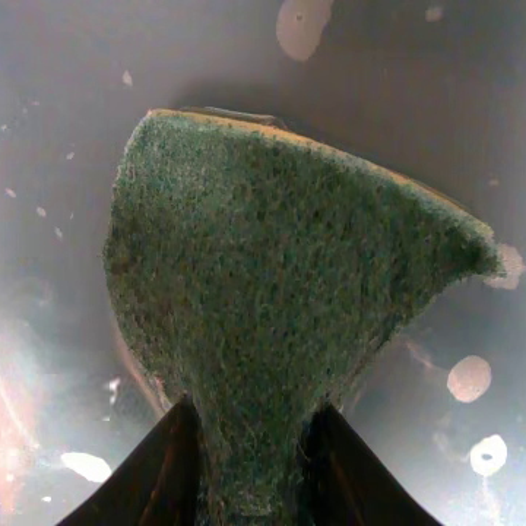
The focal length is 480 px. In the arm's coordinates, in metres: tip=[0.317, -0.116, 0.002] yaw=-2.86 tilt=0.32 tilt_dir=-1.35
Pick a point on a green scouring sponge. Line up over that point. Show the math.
Green scouring sponge: at (284, 249)
Spot straight below the gripper: (249, 432)
Offset right in the image: about 0.005 m
Offset up in the image: about 0.039 m
Image right, in the arm's axes = (cos(yaw), sin(yaw)) = (cos(-2.86), sin(-2.86)) = (-0.961, -0.278)
Image up, in the arm's axes = (-sin(yaw), cos(yaw)) = (0.278, -0.961)
Move = offset right * image right + offset up * image up = 0.005 * (-0.961, -0.278) + 0.039 * (0.278, -0.961) = (0.006, -0.039) m
Goal = tip + move = (0.317, -0.116) + (0.006, -0.039) = (0.323, -0.155) m
Distance to move = sqrt(0.006^2 + (-0.039)^2) = 0.039 m
Lined up before moving (within 0.02 m)? 0.039 >= 0.02, so no
